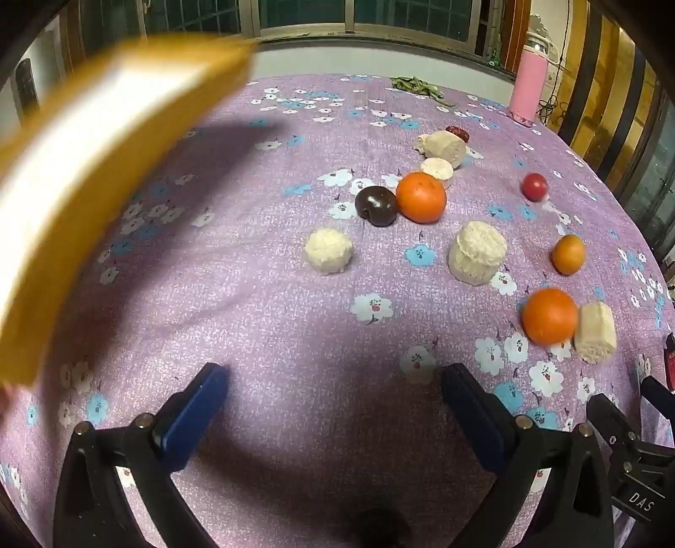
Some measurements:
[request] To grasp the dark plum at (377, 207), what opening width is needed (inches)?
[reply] About 1.0 inches.
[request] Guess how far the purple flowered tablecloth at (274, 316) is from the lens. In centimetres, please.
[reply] It's about 12.5 centimetres away.
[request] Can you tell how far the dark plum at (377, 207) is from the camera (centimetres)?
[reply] The dark plum at (377, 207) sits about 15.0 centimetres away.
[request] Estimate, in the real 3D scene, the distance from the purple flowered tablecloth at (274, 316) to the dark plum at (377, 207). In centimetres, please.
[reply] Roughly 8.8 centimetres in a straight line.
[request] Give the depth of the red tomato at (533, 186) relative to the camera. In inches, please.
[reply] The depth is 7.0 inches.
